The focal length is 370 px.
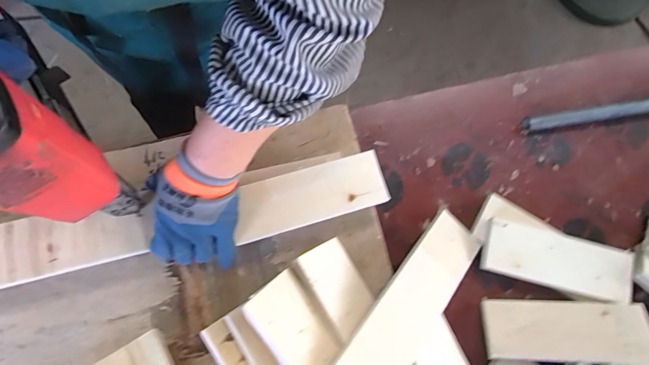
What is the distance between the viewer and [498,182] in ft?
1.75

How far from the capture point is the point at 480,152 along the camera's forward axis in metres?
0.54

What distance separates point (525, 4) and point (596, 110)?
1121mm

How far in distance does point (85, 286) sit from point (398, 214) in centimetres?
41.8

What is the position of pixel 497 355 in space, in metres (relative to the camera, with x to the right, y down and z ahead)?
(0.216, 0.216, 0.460)

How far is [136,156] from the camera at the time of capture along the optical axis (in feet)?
1.68

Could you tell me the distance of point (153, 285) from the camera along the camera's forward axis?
1.583ft

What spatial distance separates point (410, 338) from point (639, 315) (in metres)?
0.30

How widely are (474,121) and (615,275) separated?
276 mm

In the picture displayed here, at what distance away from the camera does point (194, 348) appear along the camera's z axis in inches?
18.71

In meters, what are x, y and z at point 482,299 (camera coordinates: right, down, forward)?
(0.213, 0.158, 0.497)

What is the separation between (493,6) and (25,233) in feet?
5.28

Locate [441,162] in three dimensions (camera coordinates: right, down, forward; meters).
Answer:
(0.172, -0.029, 0.542)

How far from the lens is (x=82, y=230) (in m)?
0.44

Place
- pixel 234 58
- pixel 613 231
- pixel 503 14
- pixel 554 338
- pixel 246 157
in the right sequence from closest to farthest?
1. pixel 234 58
2. pixel 246 157
3. pixel 554 338
4. pixel 613 231
5. pixel 503 14

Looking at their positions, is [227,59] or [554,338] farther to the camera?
[554,338]

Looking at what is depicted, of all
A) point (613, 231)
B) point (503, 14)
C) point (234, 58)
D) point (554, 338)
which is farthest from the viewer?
point (503, 14)

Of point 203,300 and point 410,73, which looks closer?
point 203,300

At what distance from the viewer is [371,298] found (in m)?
0.47

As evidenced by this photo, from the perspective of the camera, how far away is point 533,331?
46.3 cm

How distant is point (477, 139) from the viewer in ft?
1.80

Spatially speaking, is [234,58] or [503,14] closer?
[234,58]

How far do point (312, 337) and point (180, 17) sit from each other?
39.6cm
